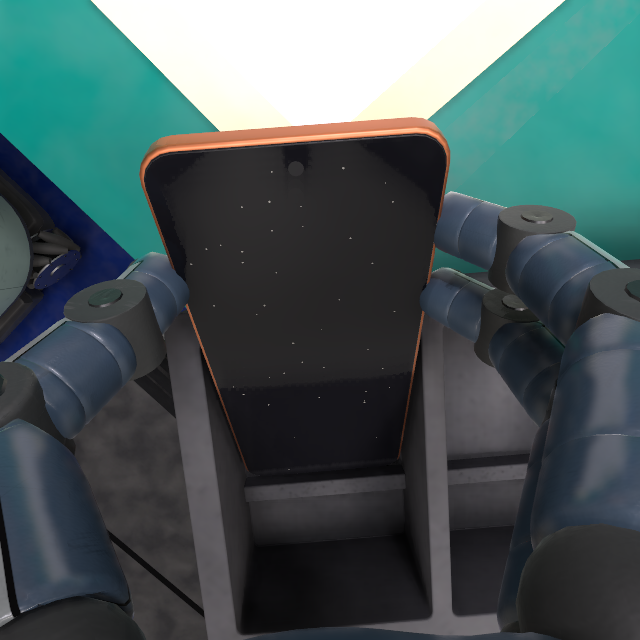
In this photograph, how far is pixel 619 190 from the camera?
0.674 feet

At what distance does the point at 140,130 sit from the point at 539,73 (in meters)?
0.180

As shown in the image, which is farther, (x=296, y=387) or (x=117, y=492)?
(x=117, y=492)

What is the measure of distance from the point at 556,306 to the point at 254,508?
18.6 cm

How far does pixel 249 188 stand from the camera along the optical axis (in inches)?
4.04

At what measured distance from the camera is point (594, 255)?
0.082 meters

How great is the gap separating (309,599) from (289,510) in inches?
1.66

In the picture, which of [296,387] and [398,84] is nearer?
[296,387]

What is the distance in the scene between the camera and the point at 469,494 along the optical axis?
221 mm

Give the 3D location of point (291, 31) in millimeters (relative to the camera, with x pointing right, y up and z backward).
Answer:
(-12, 125, -190)

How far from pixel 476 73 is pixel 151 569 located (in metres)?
0.721

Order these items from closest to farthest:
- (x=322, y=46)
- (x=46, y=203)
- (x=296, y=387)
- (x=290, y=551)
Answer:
(x=296, y=387) → (x=322, y=46) → (x=290, y=551) → (x=46, y=203)

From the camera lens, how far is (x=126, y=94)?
0.639 ft

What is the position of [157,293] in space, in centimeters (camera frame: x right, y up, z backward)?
(-4.1, 0.7, -11.1)

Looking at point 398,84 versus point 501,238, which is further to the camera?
point 398,84

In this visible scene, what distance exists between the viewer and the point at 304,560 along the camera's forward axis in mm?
211

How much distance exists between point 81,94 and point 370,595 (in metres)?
0.251

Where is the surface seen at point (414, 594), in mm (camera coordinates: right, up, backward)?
(40, -116, -186)

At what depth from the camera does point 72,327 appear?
0.092 meters

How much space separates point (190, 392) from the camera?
156 millimetres

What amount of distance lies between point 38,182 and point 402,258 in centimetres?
106.8

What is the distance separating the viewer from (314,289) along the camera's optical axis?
126mm

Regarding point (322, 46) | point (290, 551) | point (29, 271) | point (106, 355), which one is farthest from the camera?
point (29, 271)
